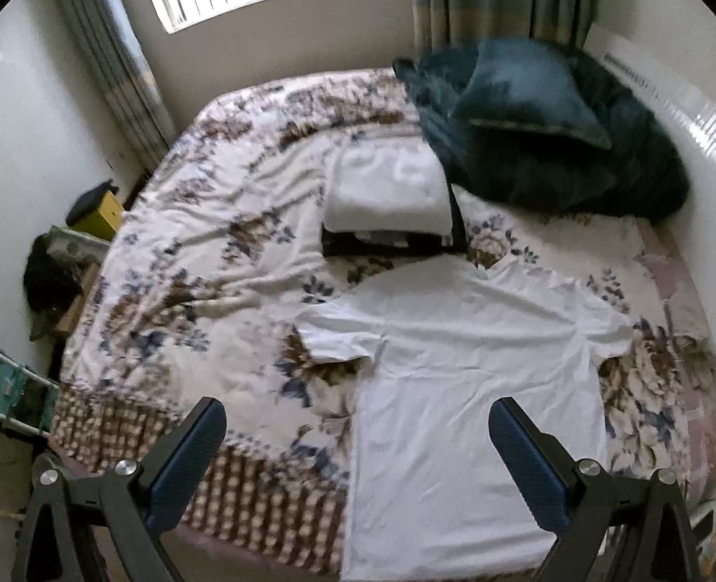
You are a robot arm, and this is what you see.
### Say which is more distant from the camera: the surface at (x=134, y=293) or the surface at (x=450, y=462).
The surface at (x=134, y=293)

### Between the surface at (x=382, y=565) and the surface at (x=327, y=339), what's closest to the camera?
The surface at (x=382, y=565)

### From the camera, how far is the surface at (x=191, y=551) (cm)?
39.1 centimetres

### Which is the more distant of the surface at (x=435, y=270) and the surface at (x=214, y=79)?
The surface at (x=214, y=79)

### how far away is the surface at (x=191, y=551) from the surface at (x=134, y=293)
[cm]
68.5 centimetres

